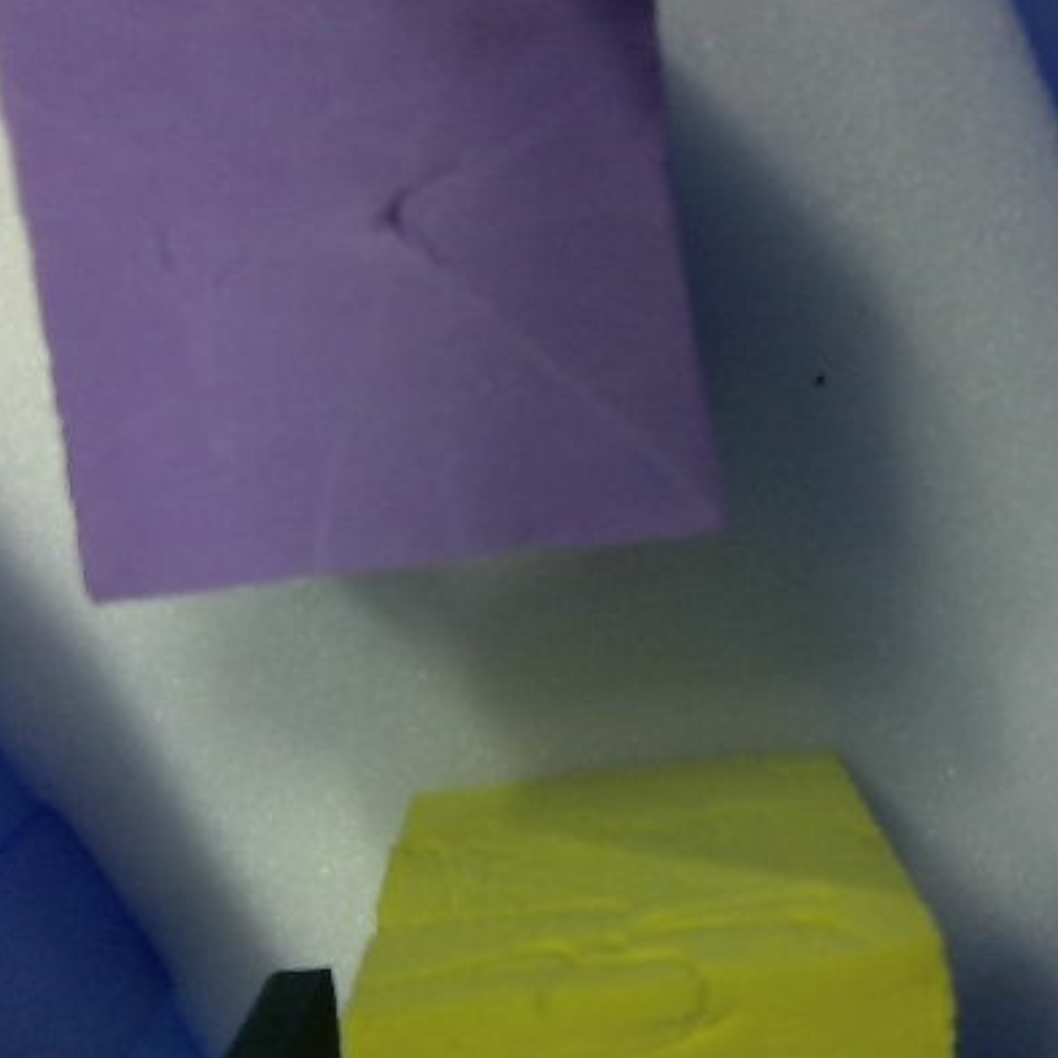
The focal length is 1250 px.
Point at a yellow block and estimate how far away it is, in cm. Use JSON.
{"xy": [644, 981], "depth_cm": 12.2}
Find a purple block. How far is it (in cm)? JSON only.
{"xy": [340, 146], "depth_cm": 10.5}
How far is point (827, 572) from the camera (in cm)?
17.5
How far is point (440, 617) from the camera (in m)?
0.17
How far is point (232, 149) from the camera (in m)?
0.10
